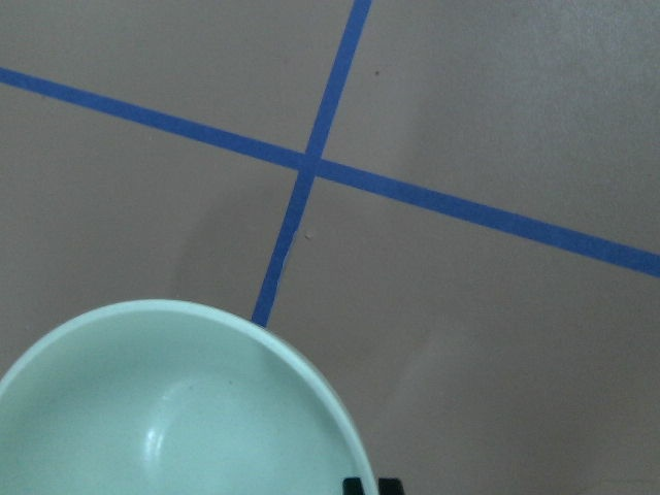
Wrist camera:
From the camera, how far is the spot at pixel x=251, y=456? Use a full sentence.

Measured from the camera, the spot at pixel x=251, y=456 is 0.19 metres away.

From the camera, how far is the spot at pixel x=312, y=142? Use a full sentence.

Measured from the camera, the spot at pixel x=312, y=142 is 0.27 metres away.

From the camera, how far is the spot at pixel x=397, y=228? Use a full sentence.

Measured from the camera, the spot at pixel x=397, y=228 is 0.25 metres away.

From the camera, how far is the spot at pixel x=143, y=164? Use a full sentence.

Measured from the camera, the spot at pixel x=143, y=164 is 0.29 metres away.

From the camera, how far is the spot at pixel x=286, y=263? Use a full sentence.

Measured from the camera, the spot at pixel x=286, y=263 is 0.27 metres away.

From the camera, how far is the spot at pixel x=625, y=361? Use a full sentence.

Measured from the camera, the spot at pixel x=625, y=361 is 0.22 metres away.

